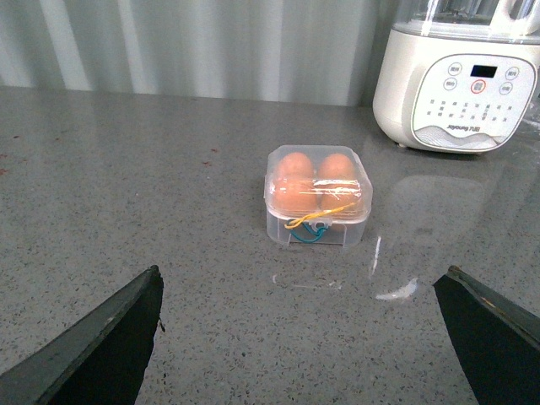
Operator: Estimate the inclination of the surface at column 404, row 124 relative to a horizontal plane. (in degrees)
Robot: 78
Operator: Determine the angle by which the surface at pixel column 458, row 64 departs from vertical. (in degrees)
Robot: 2
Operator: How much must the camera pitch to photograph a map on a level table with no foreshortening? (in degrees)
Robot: 58
